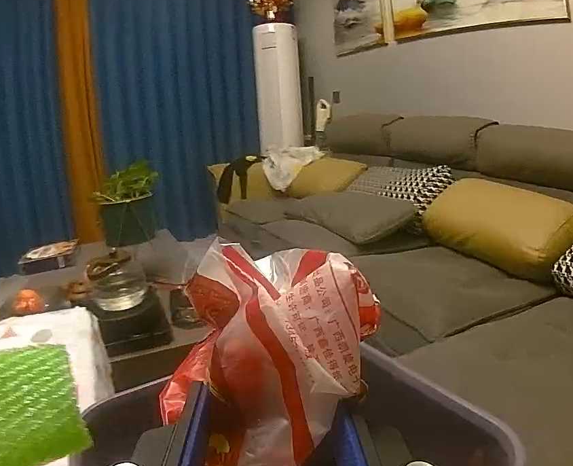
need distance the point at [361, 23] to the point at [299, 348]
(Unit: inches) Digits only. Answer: 113.0
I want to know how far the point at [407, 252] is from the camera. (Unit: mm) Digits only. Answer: 1514
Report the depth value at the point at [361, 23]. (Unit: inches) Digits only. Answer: 99.7
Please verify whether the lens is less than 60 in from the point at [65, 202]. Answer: No
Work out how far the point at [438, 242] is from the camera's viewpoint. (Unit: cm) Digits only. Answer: 159.2
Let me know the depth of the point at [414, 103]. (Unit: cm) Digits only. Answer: 227.3
